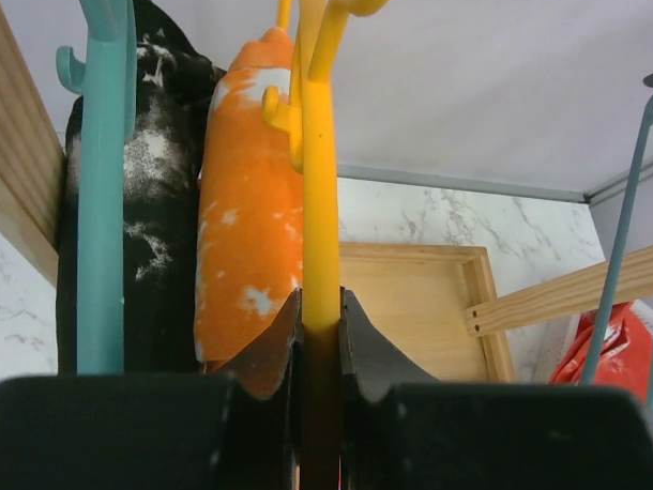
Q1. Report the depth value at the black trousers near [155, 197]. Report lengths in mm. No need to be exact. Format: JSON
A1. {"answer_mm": 195}

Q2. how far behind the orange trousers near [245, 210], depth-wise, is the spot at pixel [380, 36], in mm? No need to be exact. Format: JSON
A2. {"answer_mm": 298}

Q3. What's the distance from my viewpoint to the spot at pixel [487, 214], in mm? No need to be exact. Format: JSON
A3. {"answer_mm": 802}

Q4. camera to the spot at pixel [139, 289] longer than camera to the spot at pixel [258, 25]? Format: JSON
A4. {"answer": false}

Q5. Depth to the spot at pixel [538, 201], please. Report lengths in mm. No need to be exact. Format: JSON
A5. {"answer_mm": 859}

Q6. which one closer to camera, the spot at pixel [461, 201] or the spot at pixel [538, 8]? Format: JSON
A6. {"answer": "spot at pixel [538, 8]"}

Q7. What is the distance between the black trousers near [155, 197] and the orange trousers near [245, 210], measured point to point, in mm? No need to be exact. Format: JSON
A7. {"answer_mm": 42}

